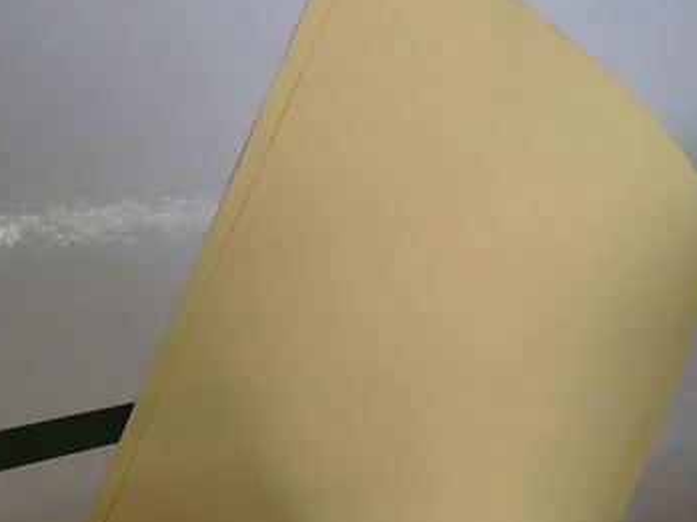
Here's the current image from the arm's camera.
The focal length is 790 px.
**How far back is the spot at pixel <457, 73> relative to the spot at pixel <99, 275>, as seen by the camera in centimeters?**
3.3

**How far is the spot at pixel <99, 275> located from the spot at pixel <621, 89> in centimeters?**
9.8

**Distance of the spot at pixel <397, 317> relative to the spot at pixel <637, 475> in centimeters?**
8.1

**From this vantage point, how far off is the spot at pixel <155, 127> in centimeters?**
8.0

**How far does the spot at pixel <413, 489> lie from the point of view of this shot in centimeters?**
11.2

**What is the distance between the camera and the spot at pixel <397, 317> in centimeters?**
10.7

